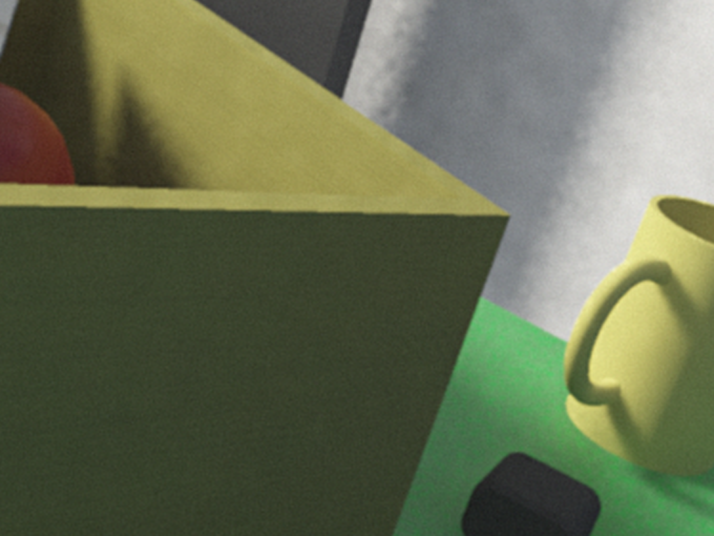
Need to know how much deeper pixel <138, 172> is than pixel <495, 224>. Measure in meters. Round it.
The offset in depth of pixel <138, 172> relative to pixel <495, 224> is 0.15m.

Identify whichever of the charger seen at <531, 515> and the mug seen at <678, 334> lies farther from the camera.
Between the charger seen at <531, 515> and the mug seen at <678, 334>, the more distant from the lens is the mug.

Pixel <585, 88> or pixel <207, 245>, which one's closer?
Between pixel <585, 88> and pixel <207, 245>, the nearer to the camera turns out to be pixel <207, 245>.

How much distance separates the camera from pixel <485, 248> (meters)? Round it.
Looking through the camera, pixel <485, 248> is about 0.35m away.

Say which is nearer to the lens: pixel <18, 346> or pixel <210, 88>.
For pixel <18, 346> versus pixel <210, 88>, closer to the camera is pixel <18, 346>.

I need the actual distance from the charger seen at <531, 515> to pixel <138, 172>, not the on-screen one. Measure in meters. Round it.
A string stretched from the charger seen at <531, 515> to pixel <138, 172> would measure 0.21m.

How much is the distance from the mug seen at <678, 334> to pixel <210, 88> (meters)? Round it.
Measured in 3D, the distance from the mug seen at <678, 334> to pixel <210, 88> is 0.20m.

